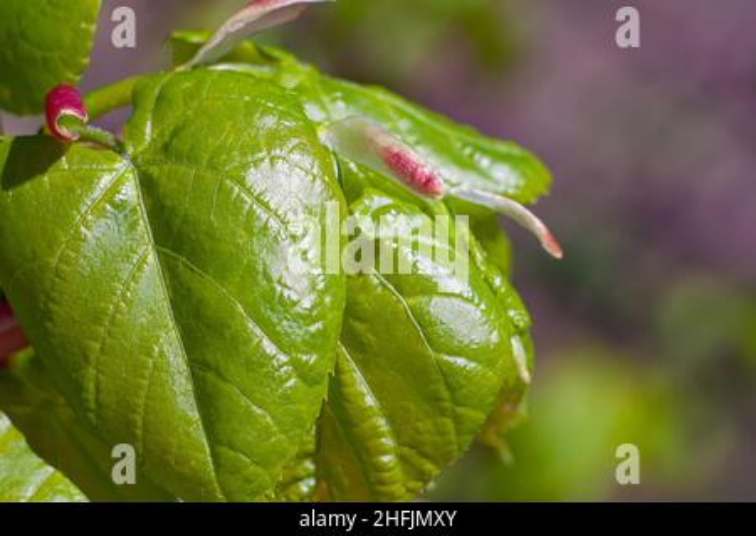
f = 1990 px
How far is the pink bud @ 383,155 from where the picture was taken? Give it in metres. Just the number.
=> 0.231
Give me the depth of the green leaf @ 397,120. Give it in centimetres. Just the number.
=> 25.0
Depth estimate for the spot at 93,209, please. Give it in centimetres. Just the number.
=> 21.9
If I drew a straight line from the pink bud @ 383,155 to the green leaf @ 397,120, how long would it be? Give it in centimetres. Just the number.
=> 2.0
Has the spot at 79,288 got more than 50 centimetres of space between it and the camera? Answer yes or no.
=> no
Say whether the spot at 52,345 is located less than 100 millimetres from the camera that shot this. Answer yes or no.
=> no
